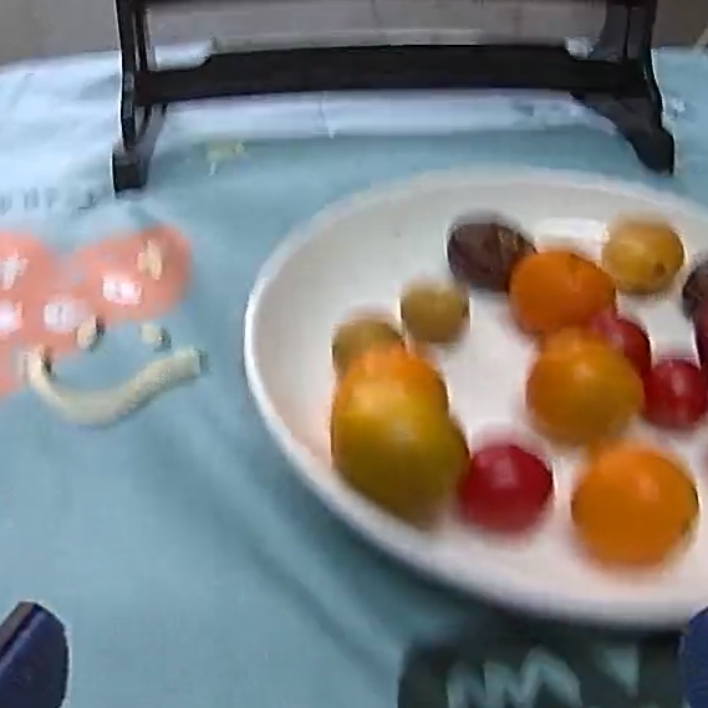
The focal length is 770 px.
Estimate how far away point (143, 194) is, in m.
0.419
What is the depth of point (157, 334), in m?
0.315
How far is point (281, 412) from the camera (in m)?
0.244
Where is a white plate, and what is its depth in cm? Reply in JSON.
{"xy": [367, 249], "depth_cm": 34.2}
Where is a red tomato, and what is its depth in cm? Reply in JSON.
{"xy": [505, 490], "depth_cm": 22.4}
